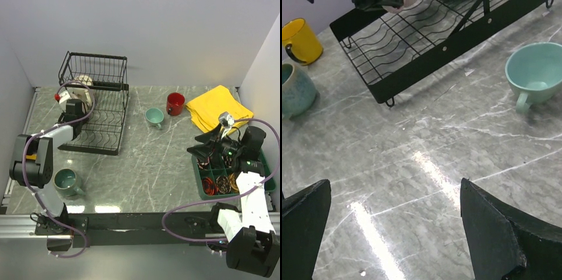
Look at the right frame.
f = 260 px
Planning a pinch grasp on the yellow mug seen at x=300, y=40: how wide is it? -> 11.7 centimetres
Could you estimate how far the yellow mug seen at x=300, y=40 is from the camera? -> 63.8 centimetres
